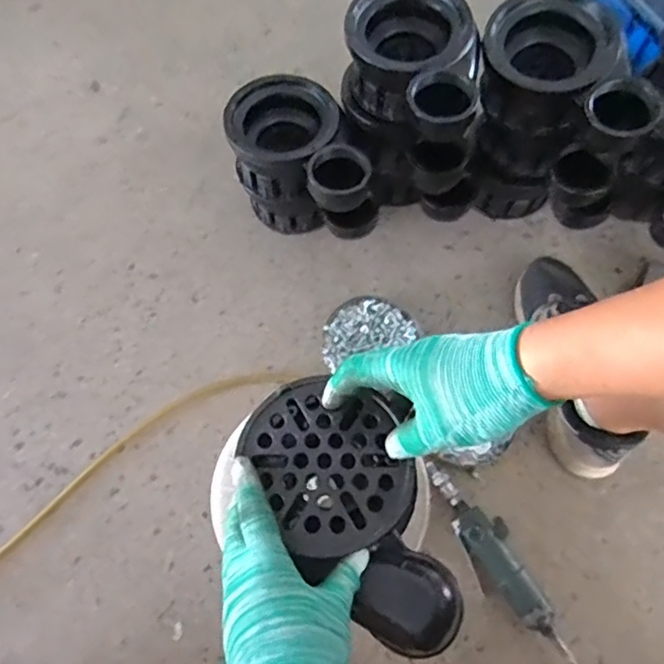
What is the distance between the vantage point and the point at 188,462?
2.475ft

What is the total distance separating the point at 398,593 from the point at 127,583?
0.408 meters

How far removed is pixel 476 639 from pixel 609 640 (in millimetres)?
152

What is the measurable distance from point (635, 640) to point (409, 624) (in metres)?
0.384

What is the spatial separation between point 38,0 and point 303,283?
77.3 centimetres

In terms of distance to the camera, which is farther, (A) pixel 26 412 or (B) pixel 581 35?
(A) pixel 26 412

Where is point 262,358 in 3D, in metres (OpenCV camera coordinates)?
(-0.095, 0.036, 0.799)

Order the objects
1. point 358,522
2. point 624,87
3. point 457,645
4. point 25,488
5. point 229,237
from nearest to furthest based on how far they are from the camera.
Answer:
point 358,522, point 624,87, point 457,645, point 25,488, point 229,237

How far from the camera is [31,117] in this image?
991 millimetres

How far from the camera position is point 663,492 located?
0.715m

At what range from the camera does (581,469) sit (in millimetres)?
711

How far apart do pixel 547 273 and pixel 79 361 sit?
65.6 cm

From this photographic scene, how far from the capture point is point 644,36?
0.804 m

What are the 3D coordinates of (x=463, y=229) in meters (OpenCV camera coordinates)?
(0.194, -0.152, 0.858)

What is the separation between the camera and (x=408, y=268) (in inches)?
33.46

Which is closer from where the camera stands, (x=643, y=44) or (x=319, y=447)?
(x=319, y=447)

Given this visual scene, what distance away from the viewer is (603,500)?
28.18 inches

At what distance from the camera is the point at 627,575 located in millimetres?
685

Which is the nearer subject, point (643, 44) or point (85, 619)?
point (85, 619)

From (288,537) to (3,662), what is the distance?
0.492m

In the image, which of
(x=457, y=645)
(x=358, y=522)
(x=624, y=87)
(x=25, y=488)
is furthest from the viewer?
(x=25, y=488)

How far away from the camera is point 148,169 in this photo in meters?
0.925

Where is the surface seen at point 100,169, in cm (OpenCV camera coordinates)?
(-37.0, -26.0, 92.9)
